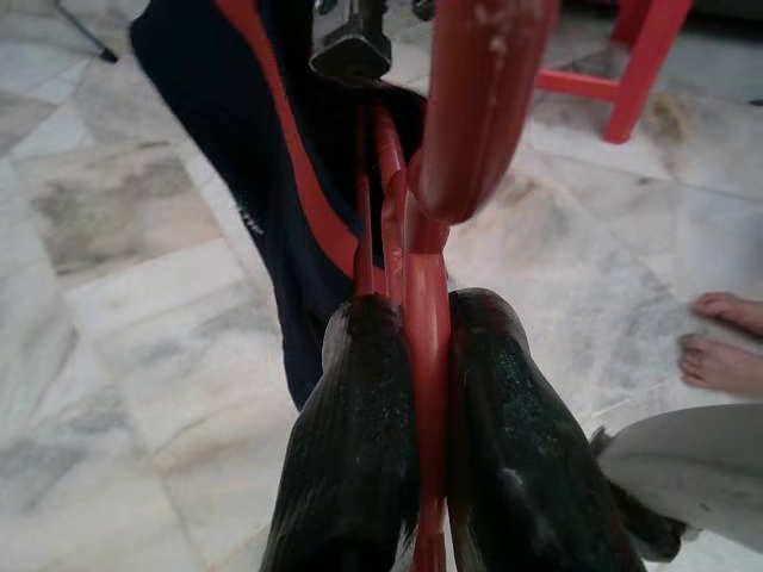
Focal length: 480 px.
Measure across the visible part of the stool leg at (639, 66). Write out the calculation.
Actual size ≈ 6.2 cm
Endpoints: (629, 61), (657, 74)
Size in pixels = √((657 − 629)² + (74 − 61)²) = 31 px
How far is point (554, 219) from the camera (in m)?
1.000
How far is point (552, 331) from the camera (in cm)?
88.9
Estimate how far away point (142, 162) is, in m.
1.056
